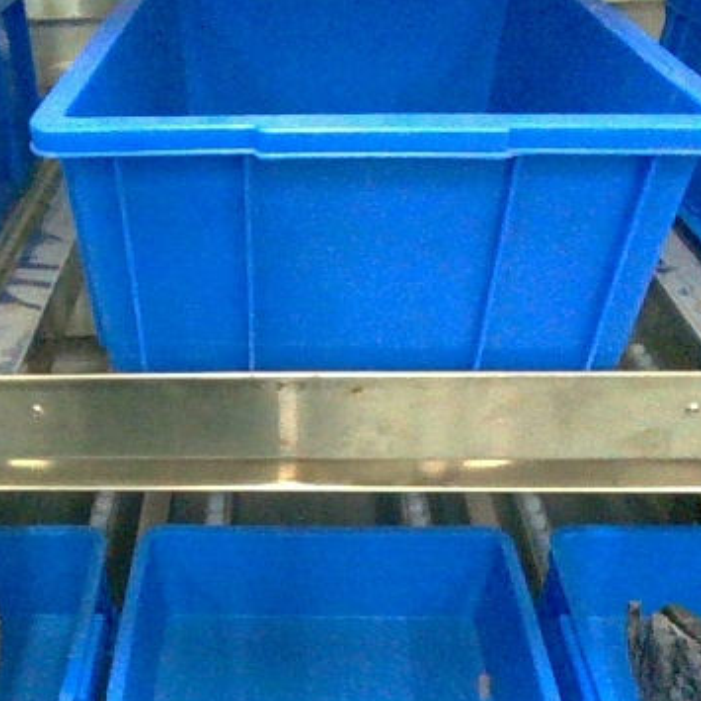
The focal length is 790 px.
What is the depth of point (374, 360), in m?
0.474
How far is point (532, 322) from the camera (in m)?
0.458
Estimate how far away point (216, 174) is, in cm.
40.4
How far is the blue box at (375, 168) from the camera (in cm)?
40.9
